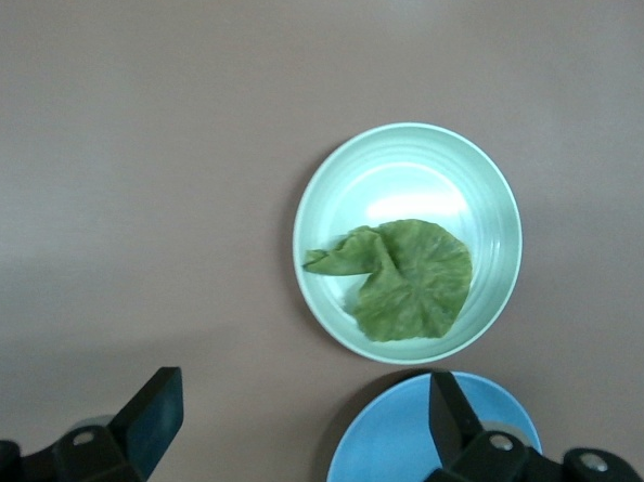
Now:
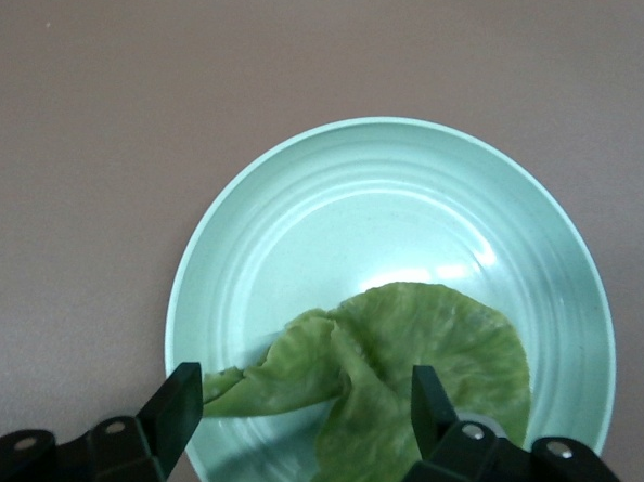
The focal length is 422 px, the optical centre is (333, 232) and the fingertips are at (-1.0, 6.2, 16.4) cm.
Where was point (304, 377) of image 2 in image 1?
[356, 260]
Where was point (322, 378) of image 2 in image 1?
[364, 262]
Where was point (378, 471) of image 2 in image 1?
[386, 310]
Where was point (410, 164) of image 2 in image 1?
[433, 151]
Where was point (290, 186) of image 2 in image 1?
[364, 155]
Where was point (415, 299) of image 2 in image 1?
[421, 229]
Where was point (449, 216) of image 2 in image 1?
[447, 184]
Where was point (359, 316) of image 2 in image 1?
[389, 233]
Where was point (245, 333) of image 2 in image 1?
[329, 232]
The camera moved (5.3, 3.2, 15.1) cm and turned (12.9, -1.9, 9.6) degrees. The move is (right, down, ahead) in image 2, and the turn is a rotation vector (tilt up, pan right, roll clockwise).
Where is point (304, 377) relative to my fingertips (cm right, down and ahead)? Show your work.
Same point in image 1: (356, 260)
Lens distortion: small
With the camera's turn undone = (356, 260) rotated by (-12.9, 1.9, -9.6) degrees = (384, 353)
Parallax in x = 384 - 304 = 80 px
Pixels from centre = 384 - 333 = 51 px
Depth = (focal length * move right - pixels from centre * move ahead) / parallax = (422 * 5.3 - 51 * 15.1) / 80 = (2236.6 - 770.1) / 80 = 1466.5 / 80 = 18.3 cm
Right of the camera = (x - centre x) * depth / focal length = (304 - 333) * 18.3 / 422 = -1.3 cm
Down from the camera = (y - centre y) * depth / focal length = (377 - 232) * 18.3 / 422 = 6.3 cm
From the fingertips = (right, down, depth) - fingertips = (-1.3, 6.3, 18.3) - (-1.0, 6.2, 16.4) = (-0.3, 0.1, 1.9) cm
Between the fingers? no
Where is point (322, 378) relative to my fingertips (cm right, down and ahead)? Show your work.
Same point in image 1: (364, 262)
Lens distortion: small
With the camera's turn undone = (364, 262) rotated by (-12.9, 1.9, -9.6) degrees = (393, 353)
Parallax in x = 393 - 322 = 71 px
Pixels from centre = 393 - 333 = 60 px
Depth = (focal length * move right - pixels from centre * move ahead) / parallax = (422 * 5.3 - 60 * 15.1) / 71 = (2236.6 - 906) / 71 = 1330.6 / 71 = 18.7 cm
Right of the camera = (x - centre x) * depth / focal length = (322 - 333) * 18.7 / 422 = -0.5 cm
Down from the camera = (y - centre y) * depth / focal length = (378 - 232) * 18.7 / 422 = 6.5 cm
From the fingertips = (right, down, depth) - fingertips = (-0.5, 6.5, 18.7) - (-1.0, 6.2, 16.4) = (0.5, 0.3, 2.3) cm
Between the fingers? no
